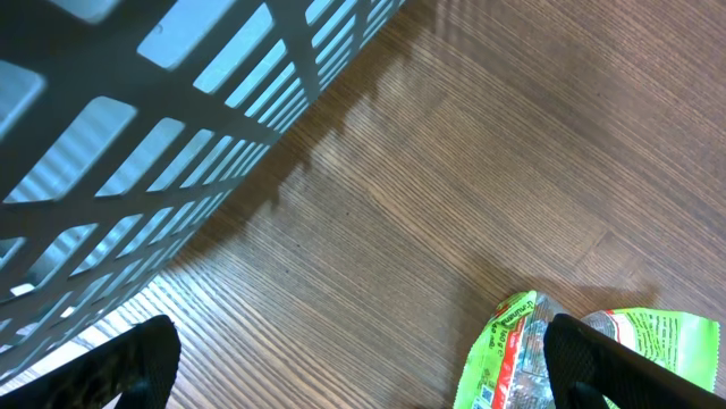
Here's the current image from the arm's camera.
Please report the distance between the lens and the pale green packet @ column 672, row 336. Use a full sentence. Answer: Measured from the camera, the pale green packet @ column 672, row 336 is 26.6 cm away.
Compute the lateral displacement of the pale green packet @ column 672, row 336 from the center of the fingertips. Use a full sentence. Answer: Taken left-right from the claw, the pale green packet @ column 672, row 336 is located 22.5 cm to the right.
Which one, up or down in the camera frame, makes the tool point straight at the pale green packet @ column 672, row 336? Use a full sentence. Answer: To point straight at the pale green packet @ column 672, row 336, the robot's hand shifts in its camera picture down.
